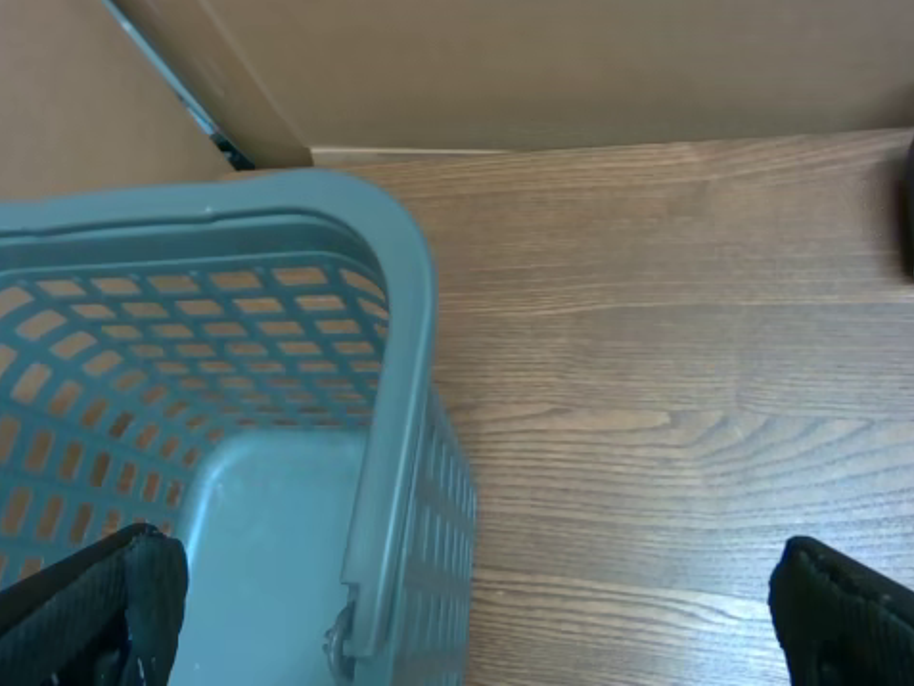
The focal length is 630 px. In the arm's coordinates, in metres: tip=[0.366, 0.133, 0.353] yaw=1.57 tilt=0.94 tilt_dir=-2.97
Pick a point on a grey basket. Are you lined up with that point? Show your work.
Grey basket: pixel (131, 366)
Where the gripper would land, going straight down: (591, 635)
Error right in the picture ~ -0.267 m
Error up in the picture ~ 0.149 m
Picture right, in the arm's axes = (cos(yaw), sin(yaw)) = (cos(1.57), sin(1.57)) = (0.001, 1.000)
Picture up, in the arm's axes = (-sin(yaw), cos(yaw)) = (-1.000, 0.001)
Move = error right * picture right + error up * picture up = -0.267 * (0.001, 1.000) + 0.149 * (-1.000, 0.001) = (-0.149, -0.267) m
New position = tip + move = (0.366, 0.133) + (-0.149, -0.267) = (0.217, -0.134) m
Length of the move = sqrt((-0.149)**2 + (-0.267)**2) = 0.306 m
Lined up (within 0.02 m)? 0.306 >= 0.02, so no
